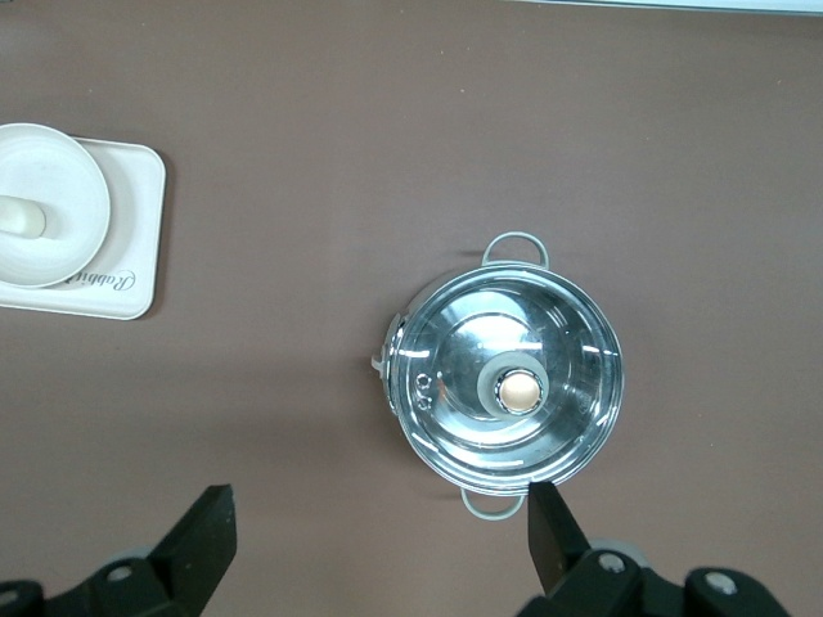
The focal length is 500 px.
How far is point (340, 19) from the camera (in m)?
0.630
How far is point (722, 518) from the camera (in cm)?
66.7
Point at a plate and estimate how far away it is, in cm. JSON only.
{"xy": [46, 167], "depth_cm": 61.7}
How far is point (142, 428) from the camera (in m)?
0.642
